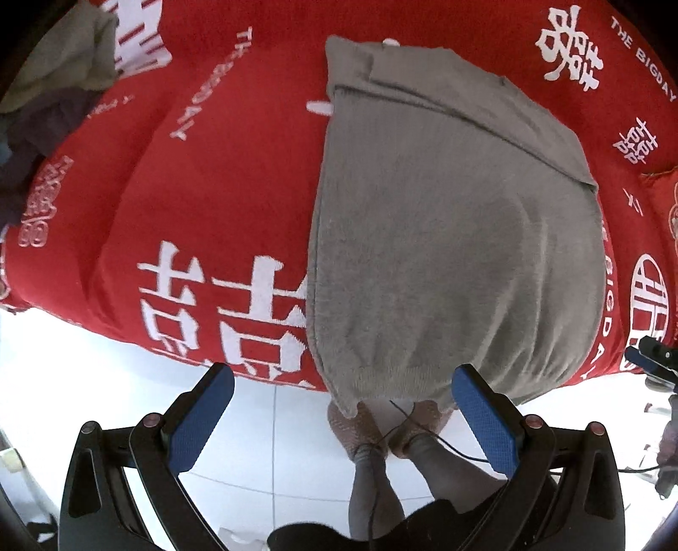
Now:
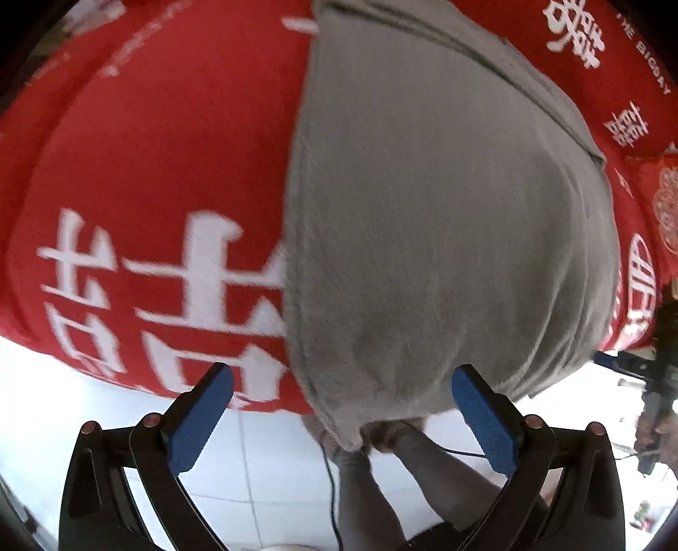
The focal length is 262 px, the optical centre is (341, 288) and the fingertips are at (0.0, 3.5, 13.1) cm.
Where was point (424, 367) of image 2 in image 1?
[394, 350]
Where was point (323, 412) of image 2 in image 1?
[328, 380]
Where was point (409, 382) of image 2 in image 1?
[386, 359]
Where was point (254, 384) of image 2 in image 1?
[286, 358]
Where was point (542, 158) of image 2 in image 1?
[506, 200]
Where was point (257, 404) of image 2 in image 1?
[287, 374]
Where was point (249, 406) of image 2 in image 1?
[282, 376]
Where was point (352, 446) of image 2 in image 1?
[349, 413]
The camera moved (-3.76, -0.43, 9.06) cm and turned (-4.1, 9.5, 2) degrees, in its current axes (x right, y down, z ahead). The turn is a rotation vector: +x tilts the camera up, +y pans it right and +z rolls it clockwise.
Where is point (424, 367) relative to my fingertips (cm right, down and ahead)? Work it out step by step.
Match in image 1: (394, 350)
Lens distortion: small
With the camera's turn undone = (394, 350) rotated by (4.1, -9.5, -2) degrees = (351, 328)
Parallax in x = 351 - 424 = -73 px
Pixels from centre = 351 - 341 = 10 px
Depth = (focal length · move right - pixels from centre · move ahead) / parallax = (262 · (-3.76) - 10 · 9.06) / (-73) = (-985.12 - 90.6) / (-73) = -1075.72 / (-73) = 14.7 cm
Right of the camera ≈ 5.0 cm
Down from the camera ≈ 4.8 cm
From the fingertips = (right, down, depth) - fingertips = (5.0, 4.8, 14.7) - (0.0, 3.5, 13.1) = (5.0, 1.3, 1.6) cm
If I closed now, would that point be between the fingertips? no
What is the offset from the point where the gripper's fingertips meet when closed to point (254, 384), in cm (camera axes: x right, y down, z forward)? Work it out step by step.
Match in image 1: (286, 358)
Lens distortion: too large to triangulate
Depth by eye ≈ 14.0 cm
Right of the camera ≈ -5.1 cm
Down from the camera ≈ 5.6 cm
From the fingertips = (right, down, depth) - fingertips = (-5.1, 5.6, 14.0) - (0.0, 3.5, 13.1) = (-5.1, 2.1, 0.9) cm
If I closed now, would that point be between the fingertips? no
